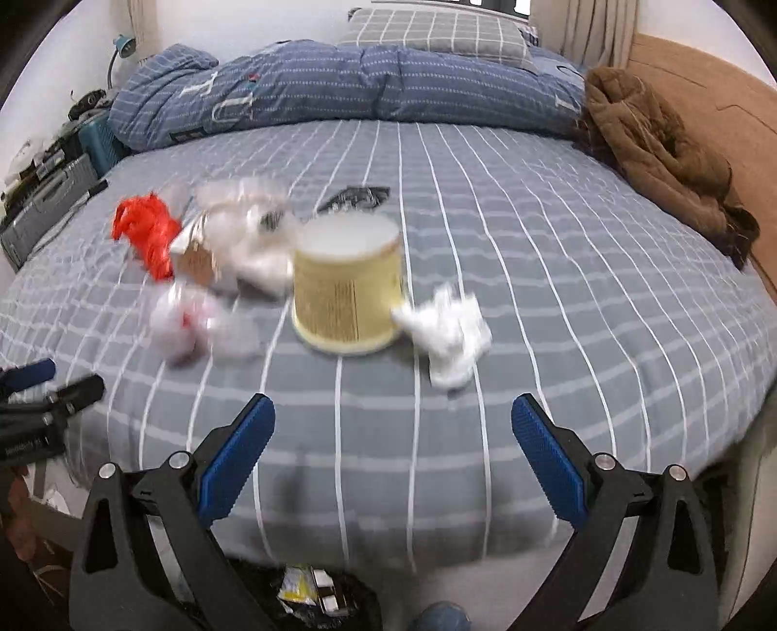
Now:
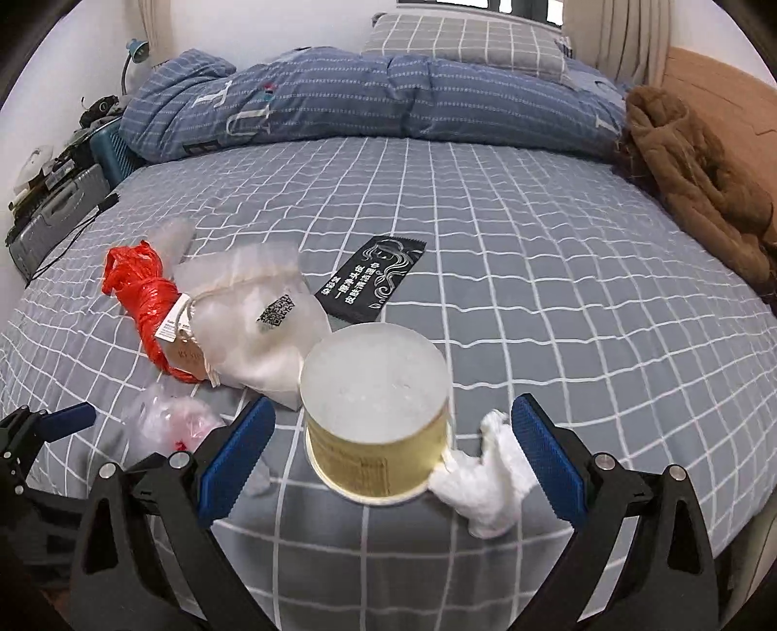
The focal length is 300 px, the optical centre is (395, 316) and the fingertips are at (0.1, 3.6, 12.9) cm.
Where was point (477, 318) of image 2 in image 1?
[432, 238]
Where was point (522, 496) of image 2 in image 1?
[475, 356]
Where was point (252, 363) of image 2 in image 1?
[250, 258]
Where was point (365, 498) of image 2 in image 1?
[338, 345]
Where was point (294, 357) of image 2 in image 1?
[283, 260]
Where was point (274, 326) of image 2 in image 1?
[269, 230]
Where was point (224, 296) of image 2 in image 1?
[232, 208]
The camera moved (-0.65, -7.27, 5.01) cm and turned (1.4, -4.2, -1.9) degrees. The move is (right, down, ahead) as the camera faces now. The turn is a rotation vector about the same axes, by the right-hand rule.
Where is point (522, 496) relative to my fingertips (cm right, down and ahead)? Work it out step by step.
In image 1: (475, 356)
Lens distortion: too large to triangulate
Depth by eye ≈ 13.2 cm
Right of the camera ≈ 6.9 cm
Down from the camera ≈ 9.9 cm
From the fingertips = (right, down, depth) - fingertips = (6.9, 9.9, 13.2) - (0.1, 3.6, 12.9) = (6.8, 6.3, 0.3) cm
Between the fingers? no
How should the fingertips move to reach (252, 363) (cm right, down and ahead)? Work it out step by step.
In image 1: (250, 258)
Lens distortion: too large to triangulate
Depth by eye ≈ 16.8 cm
Right of the camera ≈ -8.8 cm
Down from the camera ≈ 2.9 cm
From the fingertips = (right, down, depth) - fingertips = (-8.8, 2.9, 16.8) - (0.1, 3.6, 12.9) = (-8.9, -0.7, 3.9) cm
Between the fingers? no
